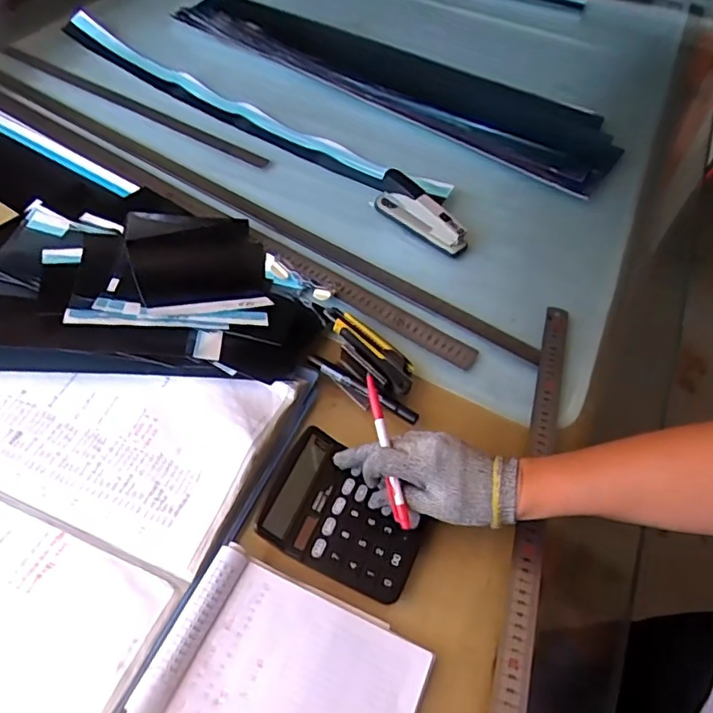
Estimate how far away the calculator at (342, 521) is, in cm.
51.6
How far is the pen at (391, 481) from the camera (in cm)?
51.0
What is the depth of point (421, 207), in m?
0.79
